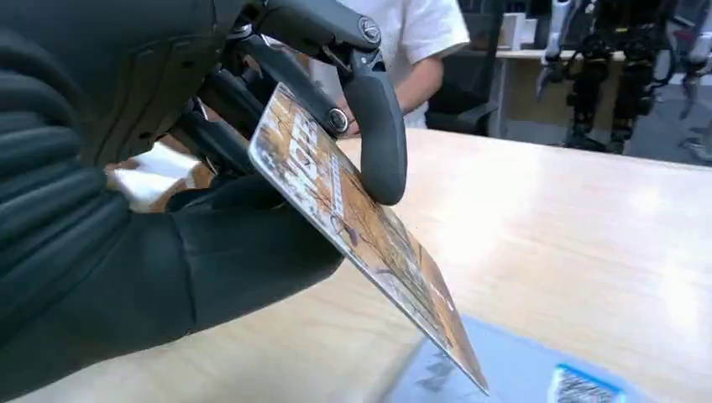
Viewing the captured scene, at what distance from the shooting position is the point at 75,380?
184 millimetres

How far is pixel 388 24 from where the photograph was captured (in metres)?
0.816

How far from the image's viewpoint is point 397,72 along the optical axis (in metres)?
0.877

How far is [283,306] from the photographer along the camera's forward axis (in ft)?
0.752

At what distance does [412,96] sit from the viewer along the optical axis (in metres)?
0.832
